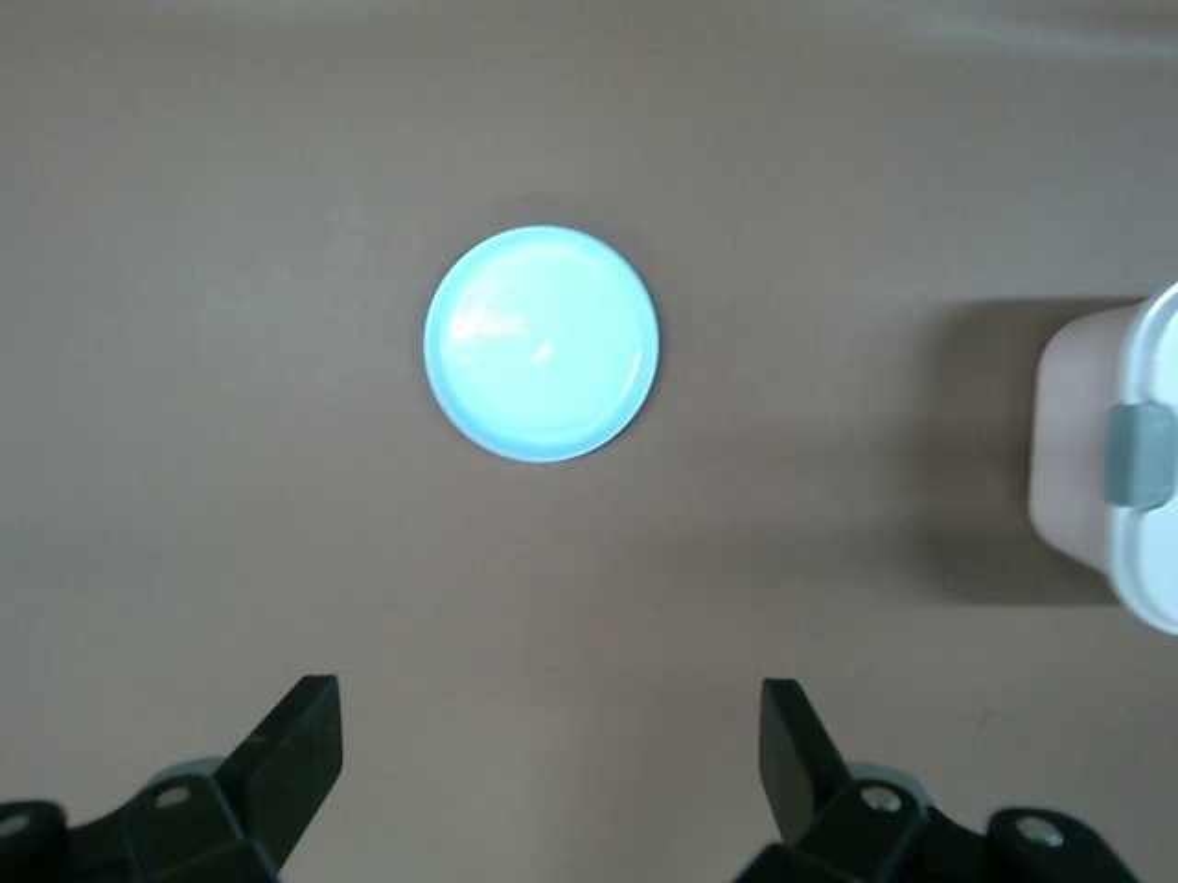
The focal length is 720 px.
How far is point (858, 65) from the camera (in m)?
0.56
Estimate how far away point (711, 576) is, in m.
0.60
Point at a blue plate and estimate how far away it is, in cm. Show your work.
Position in the image: (542, 326)
Edges: (424, 344), (658, 344)
Span in the image = 658 - 424 = 234 px
Physical span ≈ 18.7 cm
Distance = focal length · physical span / span in the image = 720 · 18.7 / 234 = 57.5 cm
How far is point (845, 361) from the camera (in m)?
0.58
